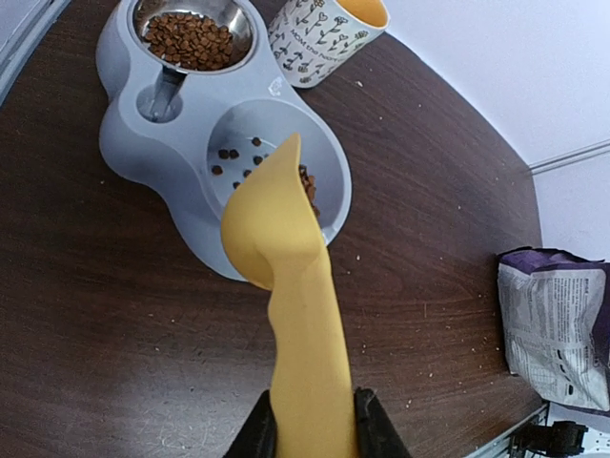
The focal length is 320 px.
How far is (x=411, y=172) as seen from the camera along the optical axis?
422 millimetres

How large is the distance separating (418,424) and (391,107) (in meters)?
0.435

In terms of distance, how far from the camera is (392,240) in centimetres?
37.3

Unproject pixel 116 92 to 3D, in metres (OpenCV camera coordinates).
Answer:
(-0.152, -0.113, 0.198)

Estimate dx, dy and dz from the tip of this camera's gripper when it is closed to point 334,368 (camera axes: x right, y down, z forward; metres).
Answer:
(0.005, -0.016, -0.008)

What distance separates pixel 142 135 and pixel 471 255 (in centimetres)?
48.8

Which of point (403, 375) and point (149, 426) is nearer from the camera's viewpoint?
point (149, 426)

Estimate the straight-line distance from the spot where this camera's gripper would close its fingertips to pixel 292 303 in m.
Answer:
0.034

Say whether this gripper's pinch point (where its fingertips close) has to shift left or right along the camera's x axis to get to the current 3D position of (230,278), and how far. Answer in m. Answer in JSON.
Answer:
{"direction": "left", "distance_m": 0.068}

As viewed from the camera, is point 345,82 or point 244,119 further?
point 345,82

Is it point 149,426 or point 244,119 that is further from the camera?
point 244,119

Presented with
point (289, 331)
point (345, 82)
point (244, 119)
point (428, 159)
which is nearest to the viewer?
point (289, 331)

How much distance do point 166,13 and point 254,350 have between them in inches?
12.45

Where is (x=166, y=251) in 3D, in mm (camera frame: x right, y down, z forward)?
(-112, 10, 227)

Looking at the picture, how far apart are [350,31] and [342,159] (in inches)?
4.62

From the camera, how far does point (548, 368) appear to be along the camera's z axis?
15.24 inches

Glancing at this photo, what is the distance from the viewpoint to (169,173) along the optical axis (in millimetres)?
208

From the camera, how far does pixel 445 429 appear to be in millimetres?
381

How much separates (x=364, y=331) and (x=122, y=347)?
0.232m

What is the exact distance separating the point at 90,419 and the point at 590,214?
3.709 ft

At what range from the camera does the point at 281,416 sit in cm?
7.6

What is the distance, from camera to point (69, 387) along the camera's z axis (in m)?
0.164

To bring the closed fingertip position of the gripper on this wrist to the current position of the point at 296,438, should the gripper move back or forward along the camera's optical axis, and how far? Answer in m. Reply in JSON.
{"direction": "back", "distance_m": 0.023}

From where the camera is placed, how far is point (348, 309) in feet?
1.039

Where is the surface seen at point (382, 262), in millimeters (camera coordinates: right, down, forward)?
(78, 27, 357)

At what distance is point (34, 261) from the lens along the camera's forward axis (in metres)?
0.167

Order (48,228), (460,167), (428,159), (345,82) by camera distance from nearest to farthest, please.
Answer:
(48,228)
(345,82)
(428,159)
(460,167)
